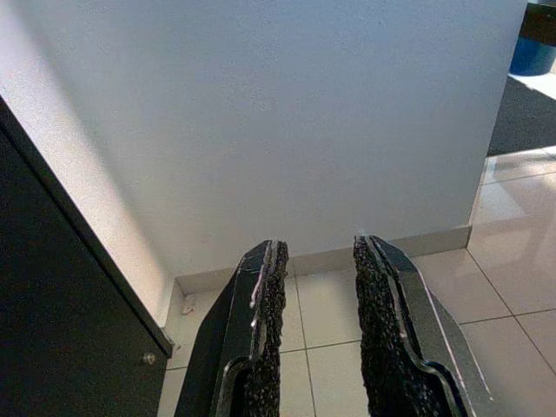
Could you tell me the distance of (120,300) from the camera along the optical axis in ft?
2.520

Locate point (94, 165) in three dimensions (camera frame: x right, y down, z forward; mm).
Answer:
(-405, -91, 766)

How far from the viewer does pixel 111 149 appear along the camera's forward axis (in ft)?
2.616

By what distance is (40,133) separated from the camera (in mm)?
621

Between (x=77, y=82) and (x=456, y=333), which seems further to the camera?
(x=77, y=82)

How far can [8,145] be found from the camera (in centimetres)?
54.0

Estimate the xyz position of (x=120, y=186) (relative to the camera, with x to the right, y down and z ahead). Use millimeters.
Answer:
(-384, -50, 847)

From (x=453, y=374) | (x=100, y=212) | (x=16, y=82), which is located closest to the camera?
(x=453, y=374)

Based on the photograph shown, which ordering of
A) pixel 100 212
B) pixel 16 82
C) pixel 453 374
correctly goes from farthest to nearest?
pixel 100 212, pixel 16 82, pixel 453 374

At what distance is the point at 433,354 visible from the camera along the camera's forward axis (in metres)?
0.064

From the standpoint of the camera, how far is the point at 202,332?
72mm

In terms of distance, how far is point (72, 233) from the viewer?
0.651 meters

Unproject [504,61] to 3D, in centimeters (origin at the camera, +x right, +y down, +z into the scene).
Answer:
(49.0, -31.8, 76.2)

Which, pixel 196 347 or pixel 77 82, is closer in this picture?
pixel 196 347

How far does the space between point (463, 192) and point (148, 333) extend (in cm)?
89.8

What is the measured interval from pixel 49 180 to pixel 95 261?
0.185 metres

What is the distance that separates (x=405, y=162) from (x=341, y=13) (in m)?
0.387

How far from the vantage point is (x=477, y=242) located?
1075mm

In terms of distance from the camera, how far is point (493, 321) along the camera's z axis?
2.930 feet

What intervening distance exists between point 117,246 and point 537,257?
1127mm

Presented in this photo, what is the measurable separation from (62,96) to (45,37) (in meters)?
0.104

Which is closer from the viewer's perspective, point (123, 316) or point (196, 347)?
point (196, 347)
